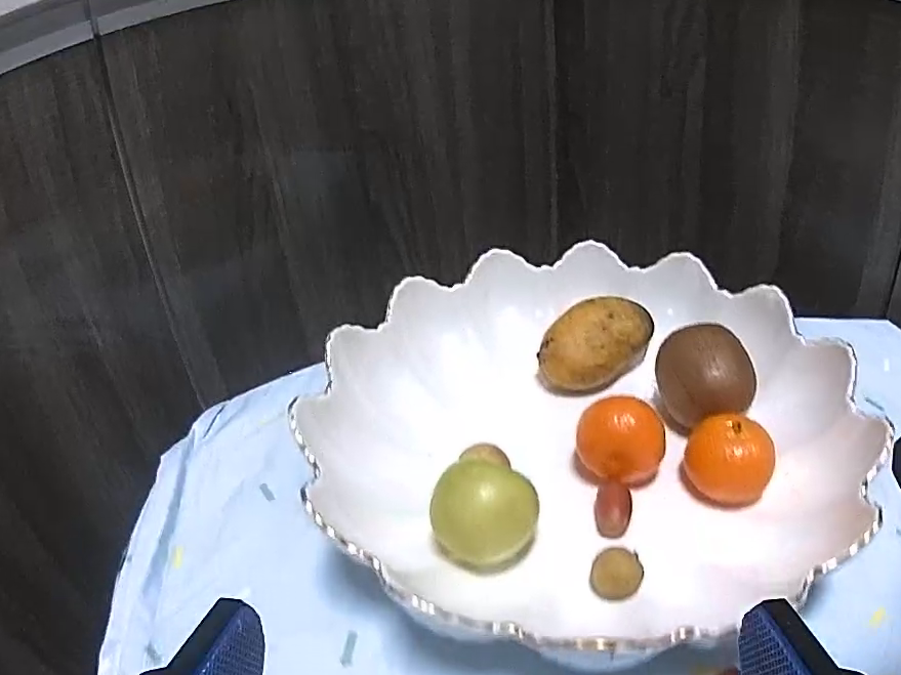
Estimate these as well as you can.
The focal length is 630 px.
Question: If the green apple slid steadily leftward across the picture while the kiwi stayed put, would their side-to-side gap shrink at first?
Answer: No

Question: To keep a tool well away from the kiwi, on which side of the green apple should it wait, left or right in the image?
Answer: Left

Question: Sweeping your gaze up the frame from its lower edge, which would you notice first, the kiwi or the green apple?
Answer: The green apple

